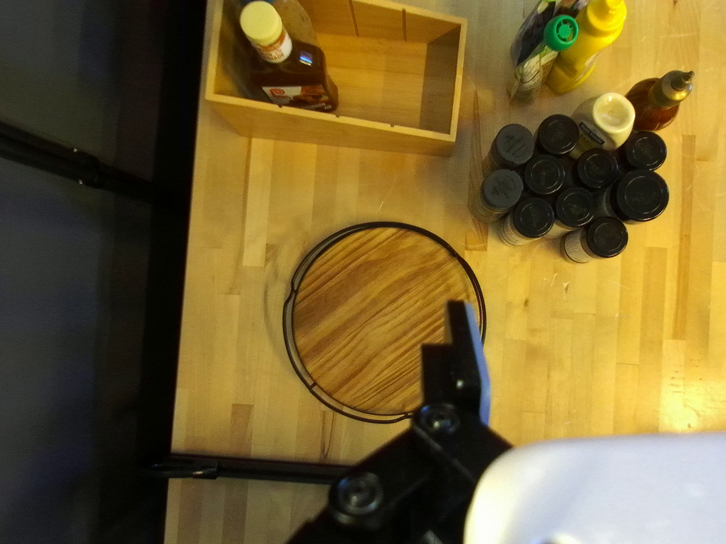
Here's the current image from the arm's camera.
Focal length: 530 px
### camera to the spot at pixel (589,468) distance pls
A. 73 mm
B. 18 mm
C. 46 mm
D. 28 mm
A. 73 mm

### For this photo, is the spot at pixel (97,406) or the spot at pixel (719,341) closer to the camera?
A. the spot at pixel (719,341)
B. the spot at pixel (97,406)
A. the spot at pixel (719,341)

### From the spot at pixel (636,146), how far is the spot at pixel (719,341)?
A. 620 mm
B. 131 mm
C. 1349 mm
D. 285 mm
D. 285 mm

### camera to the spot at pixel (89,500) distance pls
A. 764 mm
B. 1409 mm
A. 764 mm

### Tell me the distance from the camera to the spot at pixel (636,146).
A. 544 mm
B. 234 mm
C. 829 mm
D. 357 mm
A. 544 mm

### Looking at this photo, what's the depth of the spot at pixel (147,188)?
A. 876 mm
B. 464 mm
A. 876 mm

